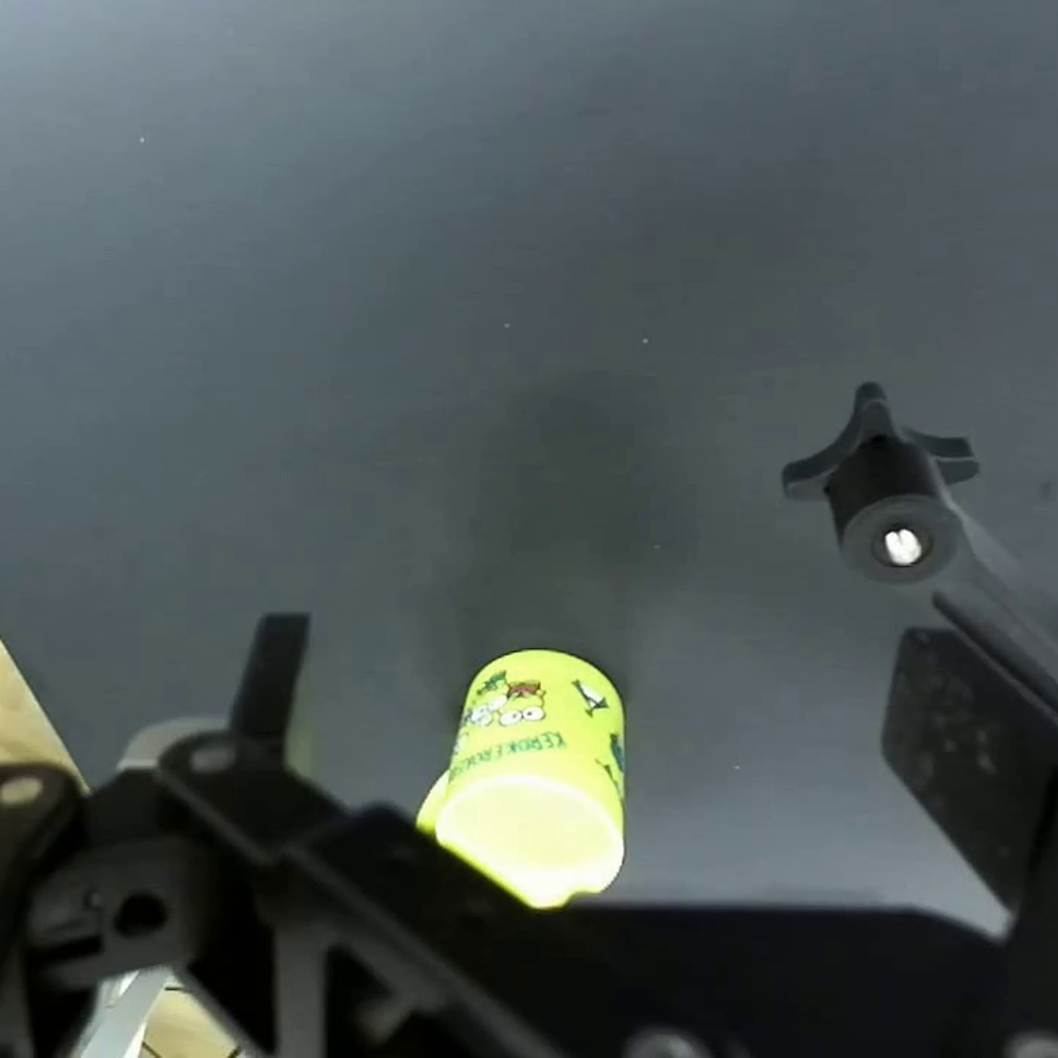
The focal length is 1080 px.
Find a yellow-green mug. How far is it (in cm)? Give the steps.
Pixel: (525, 798)
Edge pixels: (456, 742), (622, 808)
Span in the image = √((622 - 456)² + (808 - 742)²) = 179 px
True span ≈ 8.6 cm
Depth = focal length × true span / span in the image = 1080 × 8.6 / 179 = 51.9 cm
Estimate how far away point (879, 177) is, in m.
0.420
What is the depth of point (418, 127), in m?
0.444
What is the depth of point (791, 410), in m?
0.477
